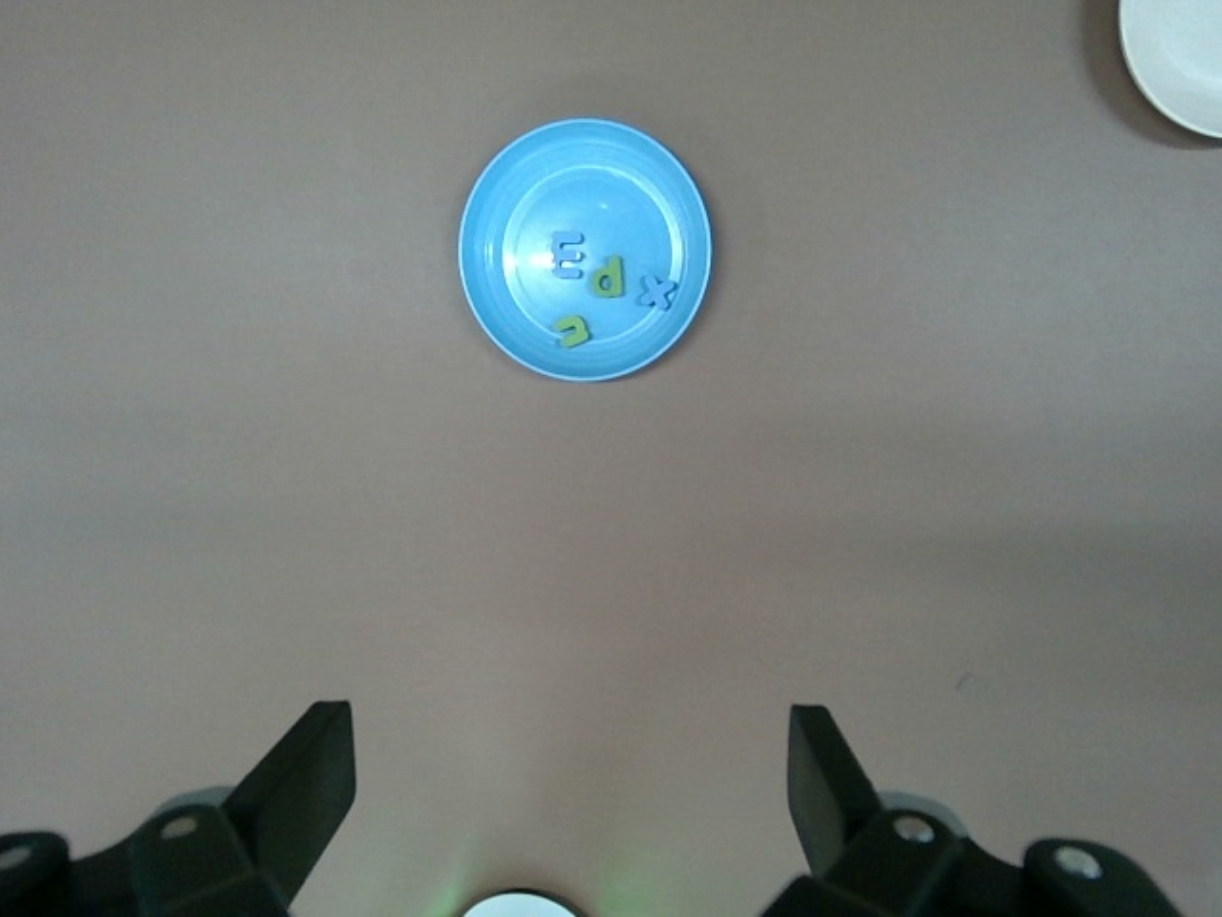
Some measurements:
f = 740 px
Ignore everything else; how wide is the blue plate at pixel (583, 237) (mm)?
195 mm
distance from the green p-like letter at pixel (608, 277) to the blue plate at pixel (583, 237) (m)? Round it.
0.04 m
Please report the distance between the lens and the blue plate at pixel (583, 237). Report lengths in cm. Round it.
59 cm
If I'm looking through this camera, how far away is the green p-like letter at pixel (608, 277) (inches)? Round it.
23 in
